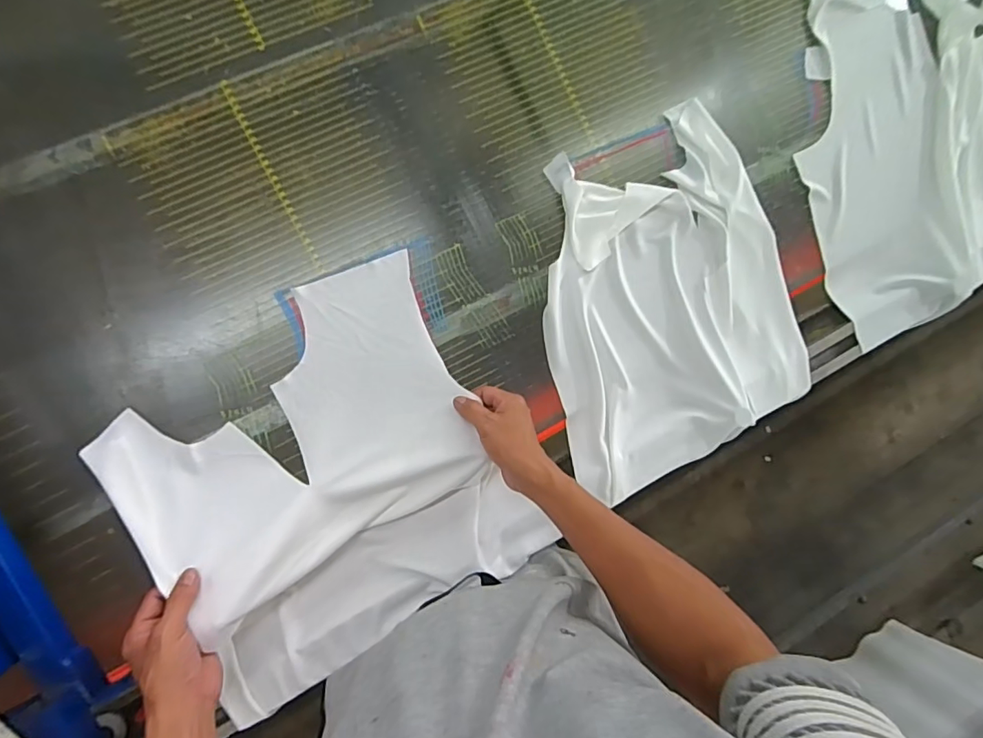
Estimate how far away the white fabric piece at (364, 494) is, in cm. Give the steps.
Edge pixels: (149, 573), (468, 394)
True size ≈ 41.5 cm
Apparent size = √((468 − 149)² + (573 − 394)²) = 366 px
Focal length ≈ 510 px
Distance from the camera = focal length × true size / apparent size = 510 × 41.5 / 366 = 57.8 cm
